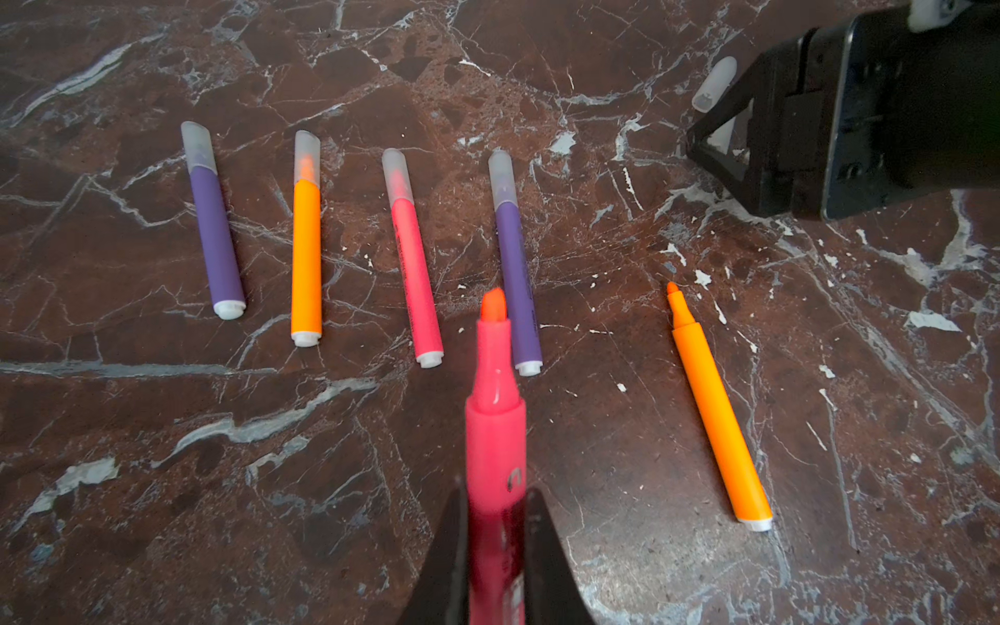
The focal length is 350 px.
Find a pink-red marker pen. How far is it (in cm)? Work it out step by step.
Location: (495, 404)
Endpoints: (466, 456), (525, 456)
Apparent size = 525 − 466 = 59 px
Real size ≈ 1.3 cm
Depth = focal length × real size / apparent size = 350 × 1.3 / 59 = 7.7 cm
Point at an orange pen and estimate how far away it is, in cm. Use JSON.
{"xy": [745, 489], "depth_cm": 17.1}
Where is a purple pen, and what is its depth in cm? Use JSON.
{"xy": [213, 224], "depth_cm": 21.8}
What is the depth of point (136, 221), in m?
0.233
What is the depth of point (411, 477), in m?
0.188
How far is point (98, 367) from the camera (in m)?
0.207
